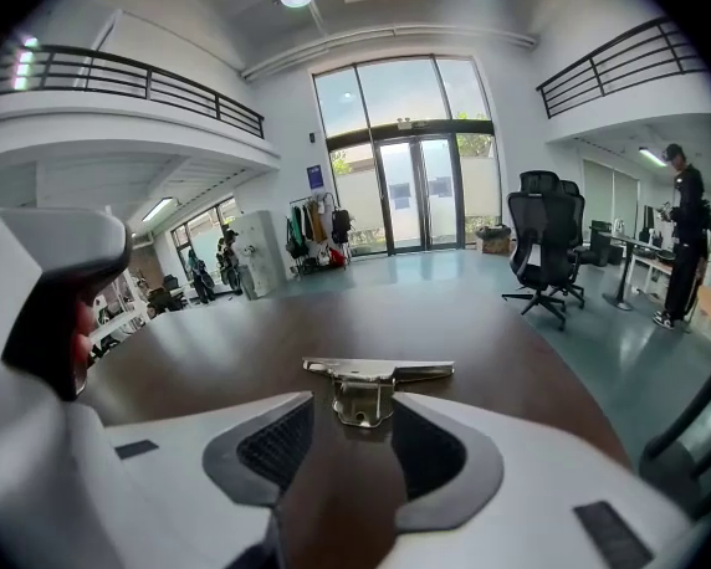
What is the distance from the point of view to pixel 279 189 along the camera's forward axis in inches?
146.16

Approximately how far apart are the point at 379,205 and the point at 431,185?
118.1 centimetres

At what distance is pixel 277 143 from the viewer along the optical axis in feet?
11.058

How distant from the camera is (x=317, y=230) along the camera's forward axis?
3.537m

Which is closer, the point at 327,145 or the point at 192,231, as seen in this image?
the point at 327,145

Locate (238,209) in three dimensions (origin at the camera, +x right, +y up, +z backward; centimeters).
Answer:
(-282.3, 187.9, -398.0)

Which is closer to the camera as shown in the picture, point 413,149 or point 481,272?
point 481,272

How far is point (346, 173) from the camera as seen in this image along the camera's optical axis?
3.750m

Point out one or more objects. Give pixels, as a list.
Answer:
- clip [376,379]

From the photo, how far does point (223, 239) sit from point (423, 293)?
462.1cm

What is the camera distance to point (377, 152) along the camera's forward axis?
349.6 cm

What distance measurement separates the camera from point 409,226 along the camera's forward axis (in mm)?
3984

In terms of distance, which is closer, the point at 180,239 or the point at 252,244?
the point at 252,244

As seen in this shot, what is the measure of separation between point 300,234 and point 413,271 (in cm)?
227.8

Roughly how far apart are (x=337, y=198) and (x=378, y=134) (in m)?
1.585

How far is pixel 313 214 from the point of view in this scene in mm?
3498

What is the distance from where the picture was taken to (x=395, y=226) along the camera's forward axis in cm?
402.7

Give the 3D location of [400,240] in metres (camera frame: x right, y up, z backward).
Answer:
(1.012, 0.991, -4.120)
